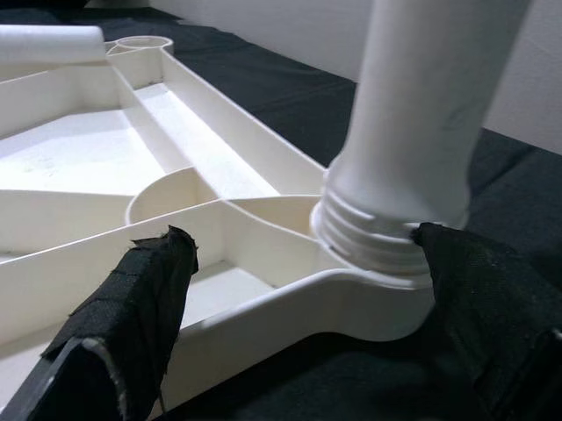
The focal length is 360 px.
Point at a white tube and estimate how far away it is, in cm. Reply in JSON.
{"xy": [435, 54], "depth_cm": 9.4}
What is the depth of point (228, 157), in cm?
28.4
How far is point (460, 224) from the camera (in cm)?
12.5
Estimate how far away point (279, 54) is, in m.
0.55
